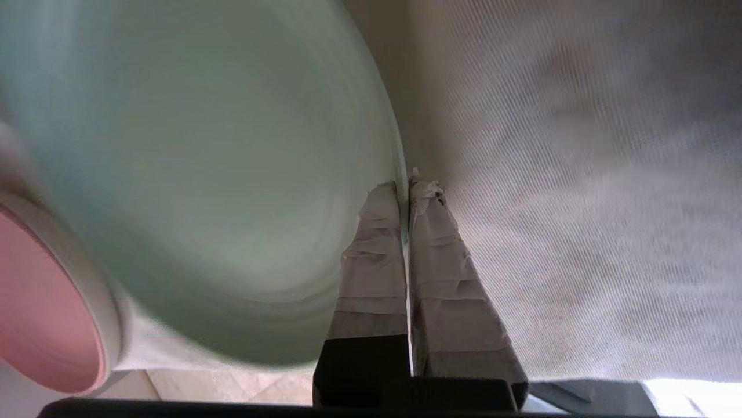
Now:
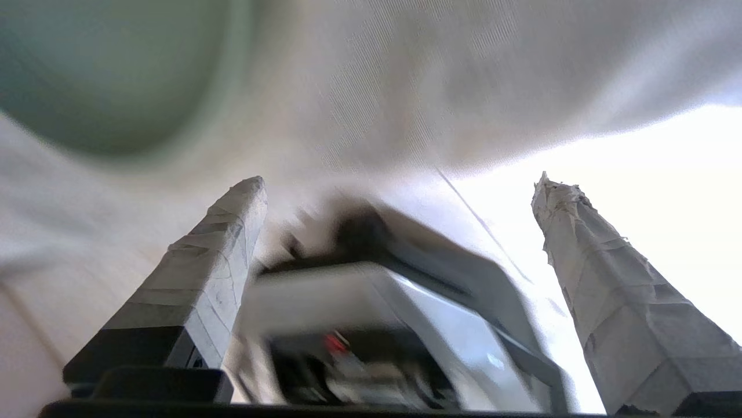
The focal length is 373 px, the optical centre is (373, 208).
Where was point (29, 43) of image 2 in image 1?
[187, 243]
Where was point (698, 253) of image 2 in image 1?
out of view
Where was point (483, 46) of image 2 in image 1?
[679, 298]
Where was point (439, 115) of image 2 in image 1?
[612, 345]
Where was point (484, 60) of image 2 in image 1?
[679, 309]
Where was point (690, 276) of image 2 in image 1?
out of view
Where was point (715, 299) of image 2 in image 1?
out of view
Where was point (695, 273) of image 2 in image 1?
out of view
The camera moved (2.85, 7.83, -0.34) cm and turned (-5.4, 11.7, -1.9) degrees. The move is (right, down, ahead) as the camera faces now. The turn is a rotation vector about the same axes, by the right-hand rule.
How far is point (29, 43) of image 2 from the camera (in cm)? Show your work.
Same point in image 1: (187, 243)
Lens distortion: small
Corrected for the turn = (187, 243) rotated by (5.4, -11.7, 1.9) degrees = (80, 202)
Parallax in y = 202 - 43 = 159 px
Pixels from centre = 202 - 208 = -6 px
Depth = (focal length * move down - pixels from centre * move ahead) / parallax = (373 * 7.83 - (-6) * (-0.34)) / 159 = (2920.59 - 2.04) / 159 = 2918.55 / 159 = 18.4 cm
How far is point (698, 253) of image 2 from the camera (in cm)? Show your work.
Same point in image 1: out of view, so can't triangulate
Estimated depth ~ 56.2 cm
